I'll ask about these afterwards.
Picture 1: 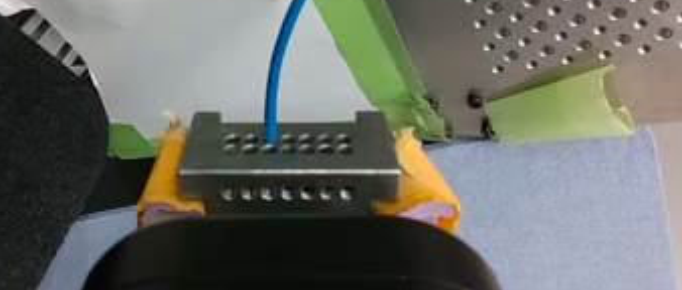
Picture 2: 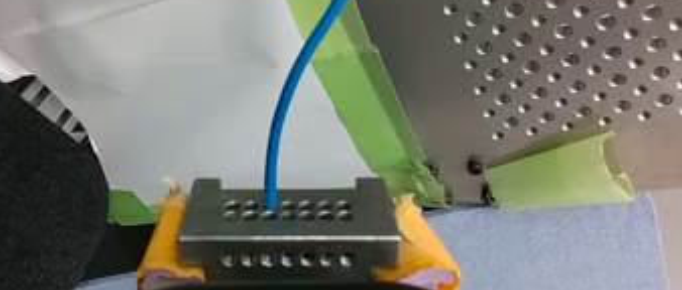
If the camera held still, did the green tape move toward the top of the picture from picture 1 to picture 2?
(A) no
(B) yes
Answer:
A
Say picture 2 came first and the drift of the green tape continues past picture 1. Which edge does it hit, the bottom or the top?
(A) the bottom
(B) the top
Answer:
B
